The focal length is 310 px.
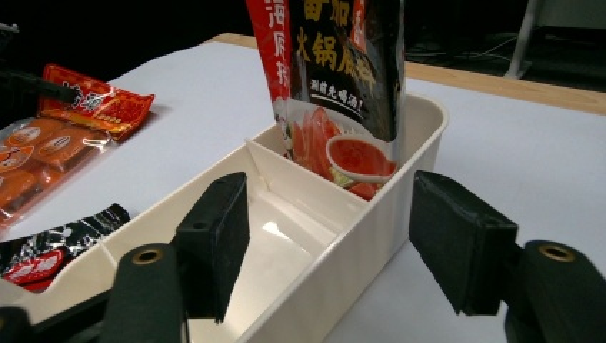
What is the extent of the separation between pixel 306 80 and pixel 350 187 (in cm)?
6.9

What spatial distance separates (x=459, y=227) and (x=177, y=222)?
0.206m

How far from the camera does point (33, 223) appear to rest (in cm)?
31.4

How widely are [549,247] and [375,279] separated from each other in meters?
0.150

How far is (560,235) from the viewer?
0.206 metres

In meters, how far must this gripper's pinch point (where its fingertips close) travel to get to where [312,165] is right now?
0.106

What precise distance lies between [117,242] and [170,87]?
35.8cm

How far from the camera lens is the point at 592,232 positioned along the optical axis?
0.204 m

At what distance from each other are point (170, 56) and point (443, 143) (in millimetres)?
544

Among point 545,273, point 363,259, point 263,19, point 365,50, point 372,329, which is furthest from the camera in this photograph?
point 263,19

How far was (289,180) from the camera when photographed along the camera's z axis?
235mm

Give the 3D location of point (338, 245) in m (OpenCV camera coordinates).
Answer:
(0.014, 0.030, 0.125)

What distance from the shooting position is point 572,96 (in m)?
0.327

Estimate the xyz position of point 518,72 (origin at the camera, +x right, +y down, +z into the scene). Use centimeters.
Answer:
(101.0, -46.5, 144.5)

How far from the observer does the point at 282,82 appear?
8.98 inches

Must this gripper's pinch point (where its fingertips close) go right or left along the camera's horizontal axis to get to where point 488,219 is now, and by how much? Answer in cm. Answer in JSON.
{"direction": "right", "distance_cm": 3.3}

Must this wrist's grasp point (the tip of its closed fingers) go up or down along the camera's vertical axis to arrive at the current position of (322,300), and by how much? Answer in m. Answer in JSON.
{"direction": "down", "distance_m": 0.053}

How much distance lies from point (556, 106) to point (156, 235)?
1.301 feet

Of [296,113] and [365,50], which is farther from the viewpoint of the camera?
[296,113]

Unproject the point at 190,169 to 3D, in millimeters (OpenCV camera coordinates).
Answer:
(-120, -2, 333)

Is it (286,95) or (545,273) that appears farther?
(286,95)

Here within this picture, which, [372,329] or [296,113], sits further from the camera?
[296,113]

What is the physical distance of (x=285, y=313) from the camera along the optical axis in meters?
0.117

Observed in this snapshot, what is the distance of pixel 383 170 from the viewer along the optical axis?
6.10 inches

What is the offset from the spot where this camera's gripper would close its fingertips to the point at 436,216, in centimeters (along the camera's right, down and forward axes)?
(2.8, 0.6, -2.6)

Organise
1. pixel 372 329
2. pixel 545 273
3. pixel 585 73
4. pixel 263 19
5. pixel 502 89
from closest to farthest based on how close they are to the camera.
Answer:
1. pixel 545 273
2. pixel 372 329
3. pixel 263 19
4. pixel 502 89
5. pixel 585 73

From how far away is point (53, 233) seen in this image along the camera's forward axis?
27.2 centimetres
